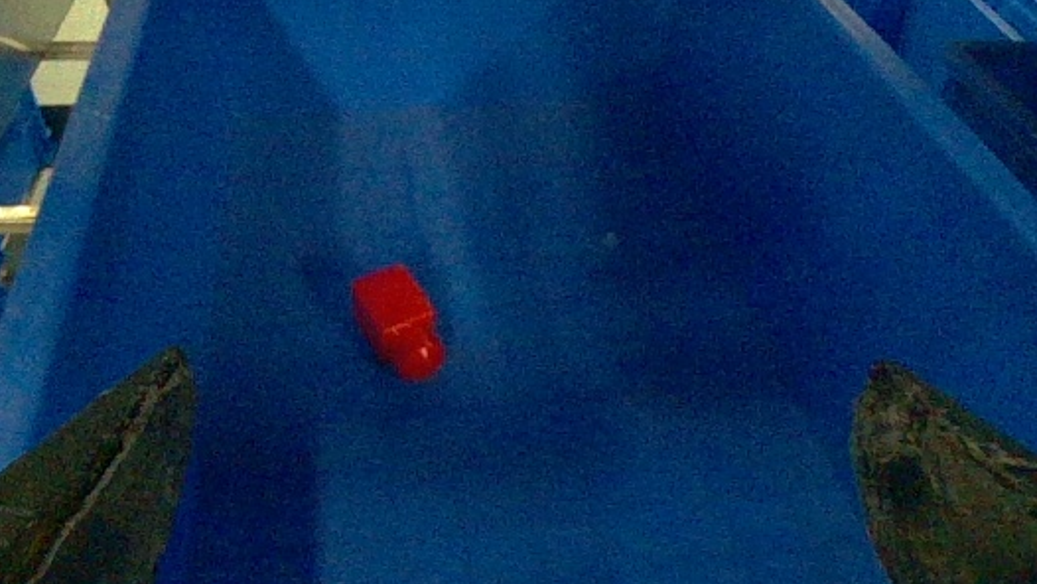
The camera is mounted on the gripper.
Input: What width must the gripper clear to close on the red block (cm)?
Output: 3.9
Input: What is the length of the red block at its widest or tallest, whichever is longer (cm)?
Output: 6.3
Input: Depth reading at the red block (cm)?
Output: 40.2
